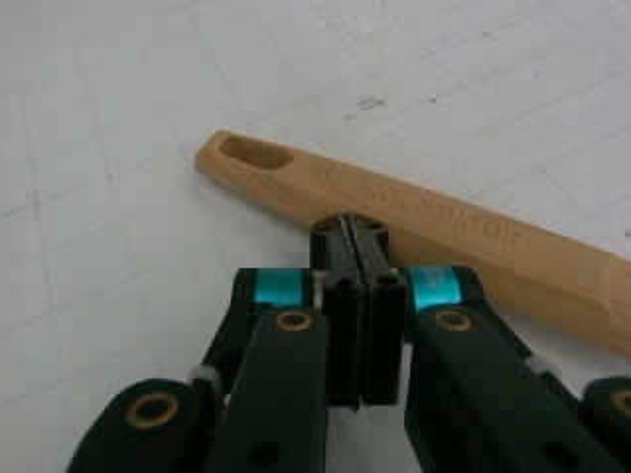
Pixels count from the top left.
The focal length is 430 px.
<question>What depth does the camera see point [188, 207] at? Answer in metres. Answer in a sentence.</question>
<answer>Seen from the camera, point [188, 207] lies at a depth of 0.127 metres.</answer>
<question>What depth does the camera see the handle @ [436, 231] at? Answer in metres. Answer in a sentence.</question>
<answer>Seen from the camera, the handle @ [436, 231] lies at a depth of 0.090 metres.</answer>
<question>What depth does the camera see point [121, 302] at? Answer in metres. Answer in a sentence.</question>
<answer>Seen from the camera, point [121, 302] lies at a depth of 0.113 metres.</answer>
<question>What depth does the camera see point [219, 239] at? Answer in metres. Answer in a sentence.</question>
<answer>Seen from the camera, point [219, 239] lies at a depth of 0.121 metres.</answer>
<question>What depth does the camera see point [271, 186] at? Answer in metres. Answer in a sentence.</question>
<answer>Seen from the camera, point [271, 186] lies at a depth of 0.114 metres.</answer>
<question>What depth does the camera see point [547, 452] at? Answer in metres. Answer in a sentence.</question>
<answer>Seen from the camera, point [547, 452] lies at a depth of 0.046 metres.</answer>
